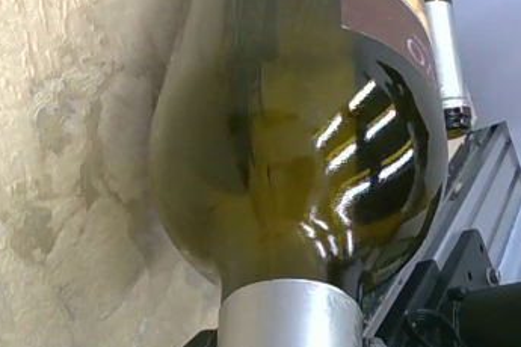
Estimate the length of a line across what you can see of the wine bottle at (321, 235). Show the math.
True size ≈ 5.8 cm
Edge pixels: (169, 235), (423, 235)
Size in pixels = 423 − 169 = 254 px
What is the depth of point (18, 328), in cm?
15.9
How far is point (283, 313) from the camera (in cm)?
11.9
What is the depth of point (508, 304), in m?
0.350
